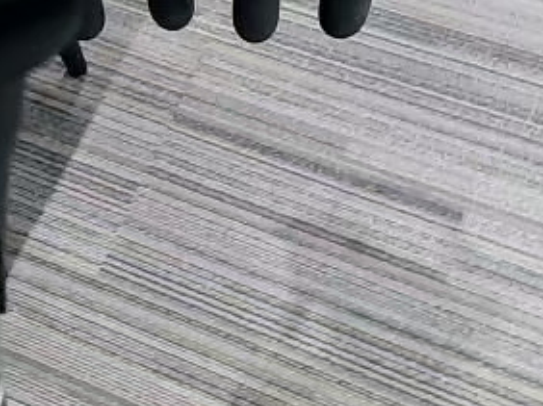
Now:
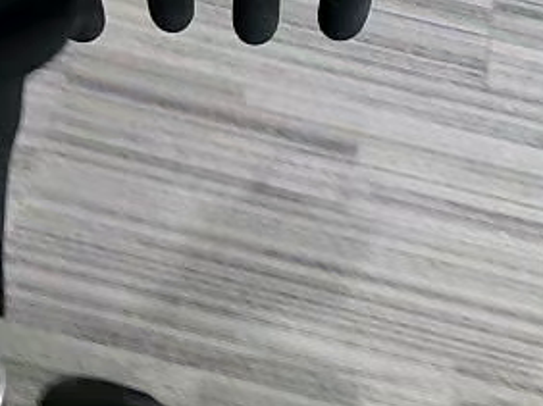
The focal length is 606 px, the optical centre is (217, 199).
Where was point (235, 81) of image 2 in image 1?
[338, 134]
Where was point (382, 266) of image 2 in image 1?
[478, 344]
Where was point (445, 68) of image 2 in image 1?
out of view
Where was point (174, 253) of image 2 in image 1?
[259, 301]
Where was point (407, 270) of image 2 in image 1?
[506, 352]
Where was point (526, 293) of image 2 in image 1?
out of view
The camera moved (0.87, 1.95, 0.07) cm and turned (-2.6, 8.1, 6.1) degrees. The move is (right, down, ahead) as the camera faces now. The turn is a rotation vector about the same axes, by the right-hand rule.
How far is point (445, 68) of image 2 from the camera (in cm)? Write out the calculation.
In image 1: out of view, so can't triangulate
Depth by eye ≈ 68.5 cm
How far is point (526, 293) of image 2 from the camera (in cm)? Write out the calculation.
In image 1: out of view, so can't triangulate
Depth by eye ≈ 60.4 cm
